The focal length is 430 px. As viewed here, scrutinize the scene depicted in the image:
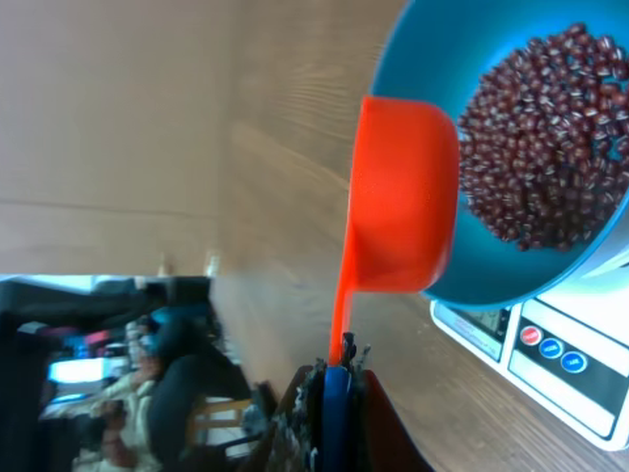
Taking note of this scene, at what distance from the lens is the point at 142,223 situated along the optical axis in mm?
957

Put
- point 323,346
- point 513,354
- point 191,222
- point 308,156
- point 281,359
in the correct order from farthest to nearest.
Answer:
1. point 191,222
2. point 281,359
3. point 308,156
4. point 323,346
5. point 513,354

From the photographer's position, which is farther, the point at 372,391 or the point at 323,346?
the point at 323,346

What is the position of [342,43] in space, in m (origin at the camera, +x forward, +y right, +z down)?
(0.507, 0.035, -0.230)

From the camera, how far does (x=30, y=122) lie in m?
0.813

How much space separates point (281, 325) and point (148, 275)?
0.487 m

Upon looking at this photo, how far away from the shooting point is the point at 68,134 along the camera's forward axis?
843 mm

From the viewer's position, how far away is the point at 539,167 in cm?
21.4

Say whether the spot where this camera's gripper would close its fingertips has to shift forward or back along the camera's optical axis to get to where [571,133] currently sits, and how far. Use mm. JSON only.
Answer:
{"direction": "forward", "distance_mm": 104}

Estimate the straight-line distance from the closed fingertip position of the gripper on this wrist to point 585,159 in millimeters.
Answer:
172

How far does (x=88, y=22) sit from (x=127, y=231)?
0.406 m

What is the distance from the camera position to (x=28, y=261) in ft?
2.965

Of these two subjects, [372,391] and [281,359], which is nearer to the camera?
[372,391]

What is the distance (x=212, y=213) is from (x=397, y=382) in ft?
2.343

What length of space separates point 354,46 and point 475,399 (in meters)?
0.387

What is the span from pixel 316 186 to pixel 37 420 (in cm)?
38.5

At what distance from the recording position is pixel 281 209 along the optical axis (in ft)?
2.179

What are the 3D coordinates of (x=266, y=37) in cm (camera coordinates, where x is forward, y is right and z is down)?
(75.7, -8.3, -35.1)

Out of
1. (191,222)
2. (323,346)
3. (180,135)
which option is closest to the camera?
(323,346)

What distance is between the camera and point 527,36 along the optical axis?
221 millimetres

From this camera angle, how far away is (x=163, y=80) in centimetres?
86.7

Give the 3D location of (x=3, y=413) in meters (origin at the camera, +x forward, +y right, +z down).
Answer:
(0.230, -0.159, 0.091)

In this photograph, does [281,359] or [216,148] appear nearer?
[281,359]

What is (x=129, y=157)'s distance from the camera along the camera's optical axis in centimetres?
89.6

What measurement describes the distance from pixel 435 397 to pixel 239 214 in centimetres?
60.7

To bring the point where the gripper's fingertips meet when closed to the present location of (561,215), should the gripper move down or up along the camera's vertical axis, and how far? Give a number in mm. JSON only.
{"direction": "up", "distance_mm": 45}

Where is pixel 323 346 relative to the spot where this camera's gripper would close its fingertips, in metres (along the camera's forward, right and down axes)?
(0.429, 0.004, 0.102)
